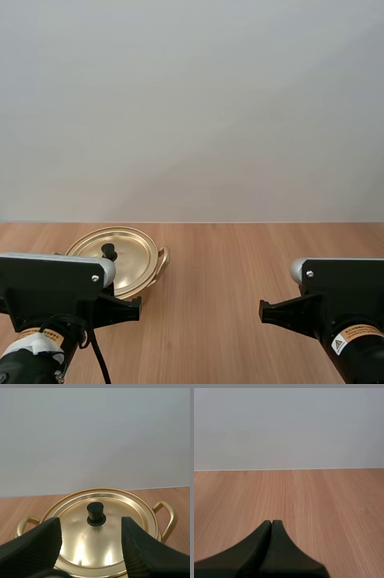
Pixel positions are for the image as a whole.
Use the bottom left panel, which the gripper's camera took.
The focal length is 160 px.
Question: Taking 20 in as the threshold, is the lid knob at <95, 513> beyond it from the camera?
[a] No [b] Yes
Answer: [a] No

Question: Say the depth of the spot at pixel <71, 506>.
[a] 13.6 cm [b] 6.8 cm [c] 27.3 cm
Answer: [c] 27.3 cm

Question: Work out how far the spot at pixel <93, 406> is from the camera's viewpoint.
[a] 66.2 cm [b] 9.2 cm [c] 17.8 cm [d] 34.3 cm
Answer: [d] 34.3 cm

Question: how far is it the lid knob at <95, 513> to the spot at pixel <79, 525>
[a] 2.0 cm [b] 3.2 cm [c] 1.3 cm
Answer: [b] 3.2 cm

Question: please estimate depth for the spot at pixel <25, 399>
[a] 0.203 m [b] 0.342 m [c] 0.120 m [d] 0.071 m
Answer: [b] 0.342 m

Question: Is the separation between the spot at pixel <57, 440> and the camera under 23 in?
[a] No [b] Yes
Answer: [b] Yes

